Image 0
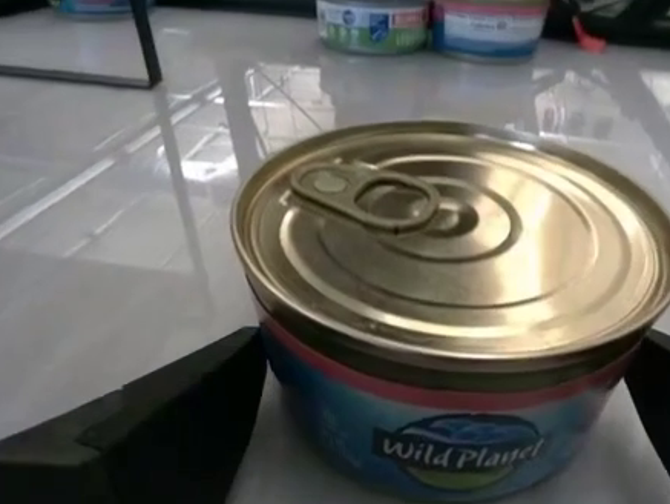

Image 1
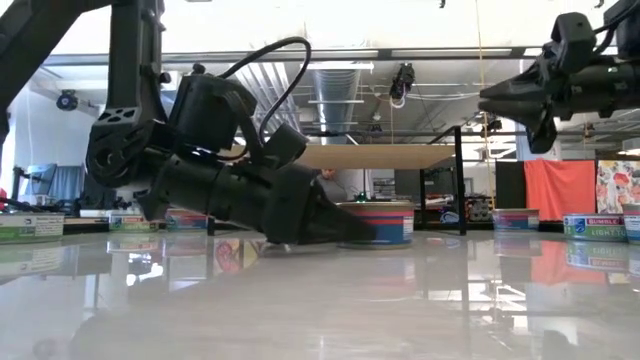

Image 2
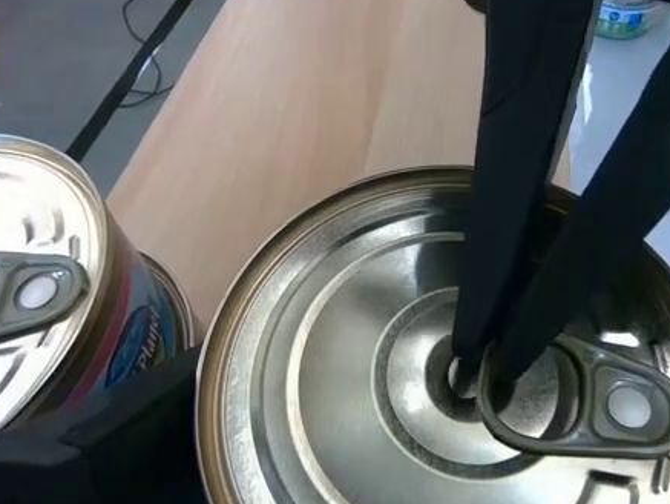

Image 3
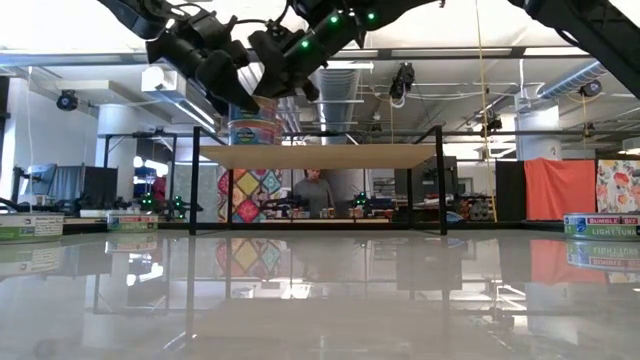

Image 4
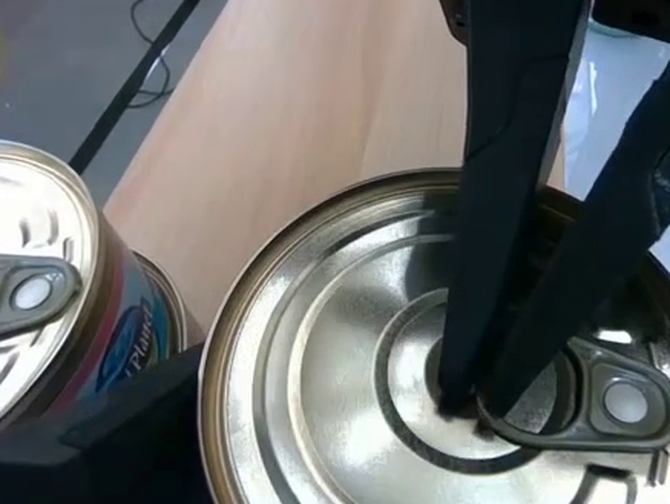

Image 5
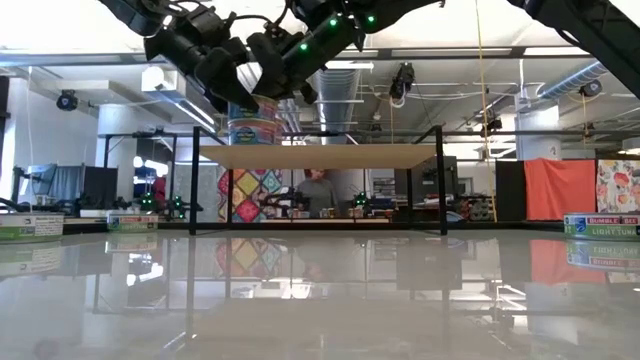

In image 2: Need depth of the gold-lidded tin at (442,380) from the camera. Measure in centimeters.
7.8 centimeters.
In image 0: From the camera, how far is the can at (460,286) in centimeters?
7.9 centimeters.
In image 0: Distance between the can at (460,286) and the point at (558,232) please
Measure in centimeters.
2.5 centimeters.
